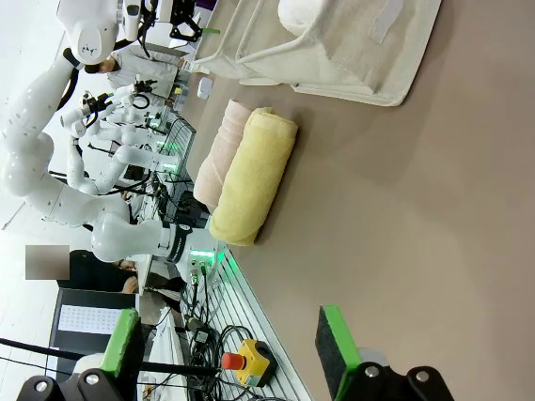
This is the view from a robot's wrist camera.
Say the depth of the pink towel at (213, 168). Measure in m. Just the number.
0.659
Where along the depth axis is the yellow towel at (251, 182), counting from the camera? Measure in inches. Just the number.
19.7
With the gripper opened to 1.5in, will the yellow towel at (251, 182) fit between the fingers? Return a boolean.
False
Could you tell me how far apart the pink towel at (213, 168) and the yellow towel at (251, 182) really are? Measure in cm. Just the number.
18.0
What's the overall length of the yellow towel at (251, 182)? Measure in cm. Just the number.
20.8
